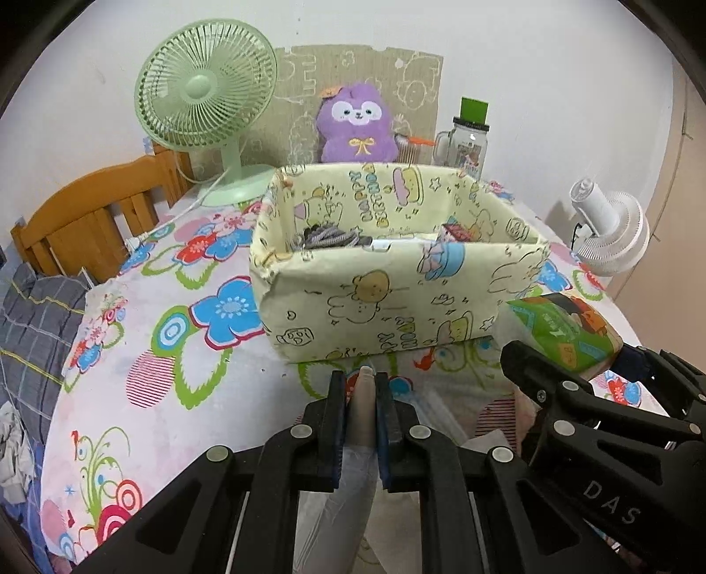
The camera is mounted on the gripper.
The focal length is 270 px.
the spot at <441, 164> depth from viewpoint: 47.5 cm.
the spot at <552, 382> depth from viewpoint: 8.5 cm.
estimated 3D distance, the spot at <171, 293> to the spot at <409, 390>: 26.0 cm.
more remote of the spot at <409, 390> and the spot at <171, 293>: The spot at <171, 293>.
the spot at <261, 303> distance from viewpoint: 14.3 cm.
